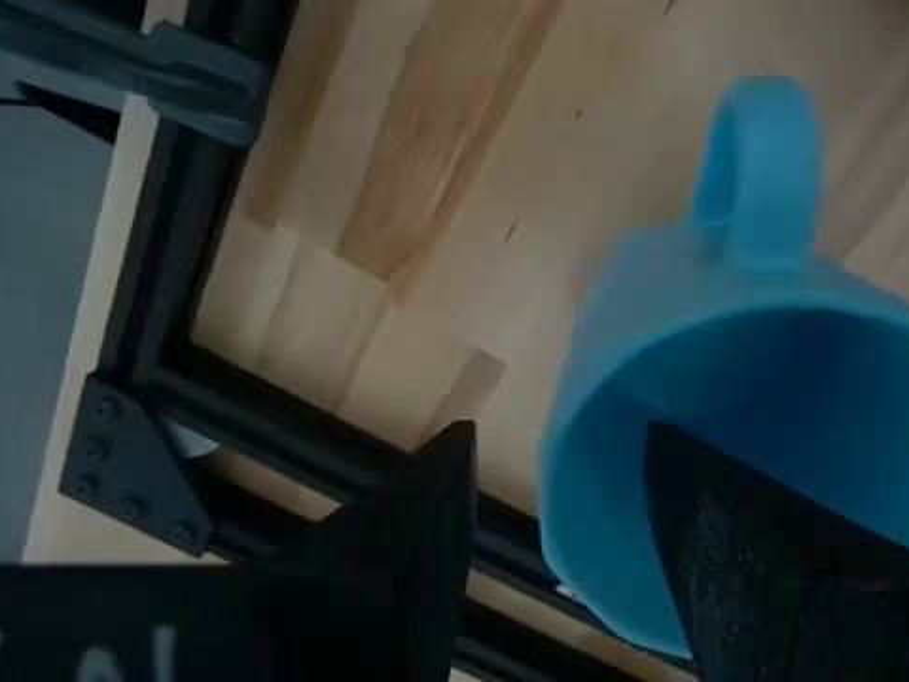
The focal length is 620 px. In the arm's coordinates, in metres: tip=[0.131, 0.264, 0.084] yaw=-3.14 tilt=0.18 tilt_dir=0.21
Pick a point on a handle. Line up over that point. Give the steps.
Handle: pixel (758, 182)
Spot straight below the gripper: (572, 454)
Error right in the picture ~ 0.025 m
Error up in the picture ~ 0.048 m
Picture right, in the arm's axes = (cos(yaw), sin(yaw)) = (cos(-3.14), sin(-3.14)) = (-1.000, -0.002)
Picture up, in the arm's axes = (-sin(yaw), cos(yaw)) = (0.002, -1.000)
Move = error right * picture right + error up * picture up = 0.025 * (-1.000, -0.002) + 0.048 * (0.002, -1.000) = (-0.025, -0.048) m
New position = tip + move = (0.131, 0.264) + (-0.025, -0.048) = (0.106, 0.216) m
Distance to move = sqrt((-0.025)**2 + (-0.048)**2) = 0.054 m
Lined up already (within 0.02 m)? 0.054 >= 0.02, so no
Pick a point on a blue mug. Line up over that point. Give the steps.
Blue mug: pixel (741, 343)
Spot straight below the gripper: (572, 454)
Error right in the picture ~ 0.037 m
Error up in the picture ~ 0.001 m
Picture right, in the arm's axes = (cos(yaw), sin(yaw)) = (cos(-3.14), sin(-3.14)) = (-1.000, -0.002)
Picture up, in the arm's axes = (-sin(yaw), cos(yaw)) = (0.002, -1.000)
Move = error right * picture right + error up * picture up = 0.037 * (-1.000, -0.002) + 0.001 * (0.002, -1.000) = (-0.037, -0.001) m
New position = tip + move = (0.131, 0.264) + (-0.037, -0.001) = (0.094, 0.263) m
Distance to move = sqrt((-0.037)**2 + (-0.001)**2) = 0.037 m
Lined up already (within 0.02 m)? 0.037 >= 0.02, so no
